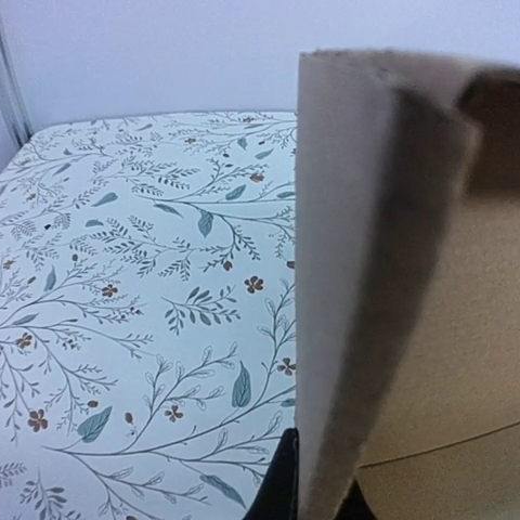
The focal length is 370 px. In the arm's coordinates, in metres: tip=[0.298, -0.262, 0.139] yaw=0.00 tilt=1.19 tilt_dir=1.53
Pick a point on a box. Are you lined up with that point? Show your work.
Box: at (455, 416)
Where the gripper would land, going straight down: (286, 495)
Gap right in the picture ≈ 0.081 m
Gap up in the picture ≈ 0.029 m
Picture right, in the arm's axes = (cos(yaw), sin(yaw)) = (cos(0.00), sin(0.00)) = (1.000, 0.000)
Picture up, in the arm's axes = (-sin(yaw), cos(yaw)) = (0.000, 1.000)
Move = gap right × picture right + gap up × picture up = 0.081 × (1.000, 0.000) + 0.029 × (0.000, 1.000) = (0.081, 0.029) m
New position = tip + move = (0.298, -0.262) + (0.081, 0.029) = (0.379, -0.233) m
Length of the move = √(0.081² + 0.029²) = 0.086 m
Lined up (within 0.02 m)? 0.086 ≥ 0.02, so no
